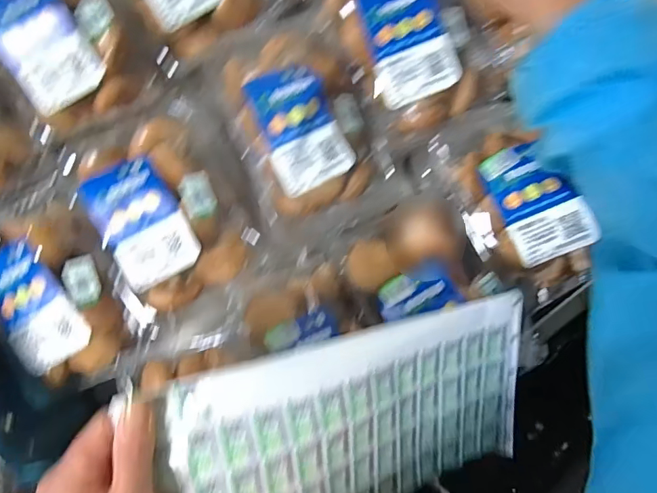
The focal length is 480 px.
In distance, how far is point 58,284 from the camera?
386 mm

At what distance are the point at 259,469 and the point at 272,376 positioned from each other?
0.181ft

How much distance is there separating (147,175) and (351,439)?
259mm

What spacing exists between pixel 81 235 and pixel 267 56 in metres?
0.226

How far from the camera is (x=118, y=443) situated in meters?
0.256

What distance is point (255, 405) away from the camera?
0.931ft

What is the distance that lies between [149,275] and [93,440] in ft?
0.504

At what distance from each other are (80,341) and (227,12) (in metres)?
0.319

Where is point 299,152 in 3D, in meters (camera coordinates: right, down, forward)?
(-0.025, -0.078, 0.395)

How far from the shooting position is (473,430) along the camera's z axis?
1.262 feet

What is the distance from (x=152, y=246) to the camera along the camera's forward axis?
0.390 metres

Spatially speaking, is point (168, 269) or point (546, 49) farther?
point (168, 269)

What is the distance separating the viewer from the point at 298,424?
0.292 meters

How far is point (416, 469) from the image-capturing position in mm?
363

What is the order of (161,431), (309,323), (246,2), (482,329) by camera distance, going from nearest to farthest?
(161,431)
(482,329)
(309,323)
(246,2)

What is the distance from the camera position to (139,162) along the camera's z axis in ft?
1.295

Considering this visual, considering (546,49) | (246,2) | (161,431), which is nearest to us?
(161,431)

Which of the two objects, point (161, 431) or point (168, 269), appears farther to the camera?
point (168, 269)

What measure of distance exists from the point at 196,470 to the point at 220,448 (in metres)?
0.018

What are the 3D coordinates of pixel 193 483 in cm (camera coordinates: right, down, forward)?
(-7.8, 13.7, 27.4)

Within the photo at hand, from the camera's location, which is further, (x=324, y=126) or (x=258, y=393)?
(x=324, y=126)

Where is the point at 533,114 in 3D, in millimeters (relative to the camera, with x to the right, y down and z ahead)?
(140, -90, 340)

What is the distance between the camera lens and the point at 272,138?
1.296 feet
